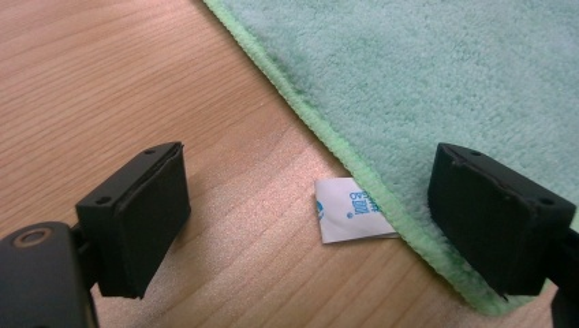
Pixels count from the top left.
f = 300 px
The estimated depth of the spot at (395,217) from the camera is 0.10 m.
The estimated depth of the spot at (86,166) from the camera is 0.11 m.
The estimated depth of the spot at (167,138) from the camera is 0.11 m.
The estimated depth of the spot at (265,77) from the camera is 0.12 m.
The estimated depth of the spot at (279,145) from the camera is 0.11 m.
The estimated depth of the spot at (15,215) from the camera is 0.10 m.
